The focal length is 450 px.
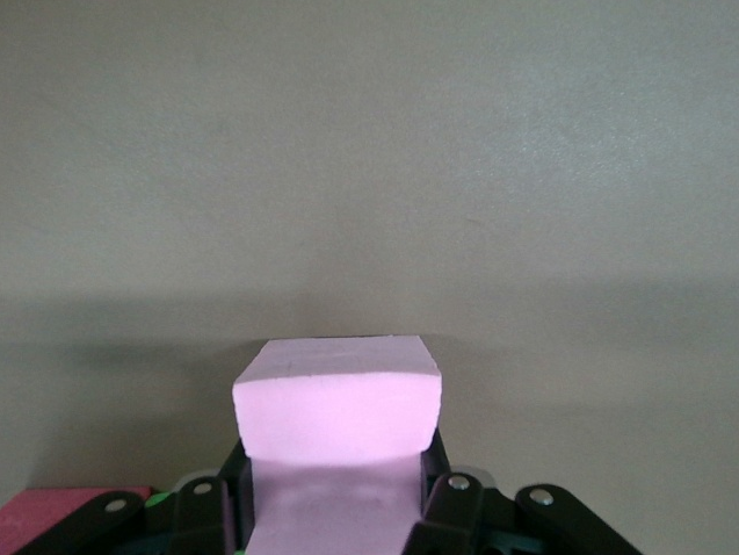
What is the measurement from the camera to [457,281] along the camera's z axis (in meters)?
0.198

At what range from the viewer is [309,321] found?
0.650 ft

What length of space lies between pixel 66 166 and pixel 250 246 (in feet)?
0.281

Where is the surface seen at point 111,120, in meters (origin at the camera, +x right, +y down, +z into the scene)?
(-0.110, -0.067, 0.190)

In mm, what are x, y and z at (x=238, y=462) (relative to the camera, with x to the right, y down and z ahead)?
(-38, 53, 129)

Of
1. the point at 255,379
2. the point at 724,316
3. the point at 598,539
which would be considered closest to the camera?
the point at 598,539

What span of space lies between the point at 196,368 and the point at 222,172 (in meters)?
0.088

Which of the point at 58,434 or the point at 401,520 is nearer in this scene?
the point at 401,520

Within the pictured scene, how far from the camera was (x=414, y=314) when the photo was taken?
199 millimetres

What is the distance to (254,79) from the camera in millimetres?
188

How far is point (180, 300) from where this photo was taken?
0.651 ft

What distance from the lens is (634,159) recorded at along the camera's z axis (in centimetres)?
19.5

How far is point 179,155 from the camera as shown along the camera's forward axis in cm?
19.2

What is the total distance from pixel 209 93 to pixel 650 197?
197 millimetres

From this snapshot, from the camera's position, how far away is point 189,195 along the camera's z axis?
0.636 feet

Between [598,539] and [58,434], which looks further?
[58,434]

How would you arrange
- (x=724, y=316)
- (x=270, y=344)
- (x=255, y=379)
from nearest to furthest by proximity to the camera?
(x=255, y=379), (x=270, y=344), (x=724, y=316)

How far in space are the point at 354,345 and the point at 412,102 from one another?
0.342 feet

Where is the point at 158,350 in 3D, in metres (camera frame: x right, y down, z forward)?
(-0.095, 0.033, 0.201)

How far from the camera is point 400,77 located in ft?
0.618

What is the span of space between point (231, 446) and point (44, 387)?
0.290 ft

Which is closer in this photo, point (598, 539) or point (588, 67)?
point (598, 539)

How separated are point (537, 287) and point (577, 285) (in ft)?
0.059
